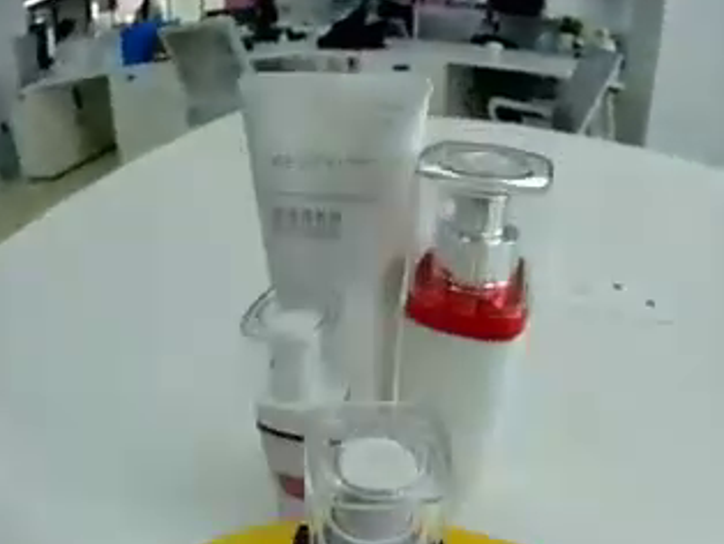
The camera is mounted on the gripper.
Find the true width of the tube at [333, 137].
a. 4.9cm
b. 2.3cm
a
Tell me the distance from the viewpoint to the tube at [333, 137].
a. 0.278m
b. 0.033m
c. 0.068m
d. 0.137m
d
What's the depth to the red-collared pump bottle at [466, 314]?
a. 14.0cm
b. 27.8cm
a
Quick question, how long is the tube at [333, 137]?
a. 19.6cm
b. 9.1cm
b
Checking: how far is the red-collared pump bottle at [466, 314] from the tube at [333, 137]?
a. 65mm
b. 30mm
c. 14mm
a
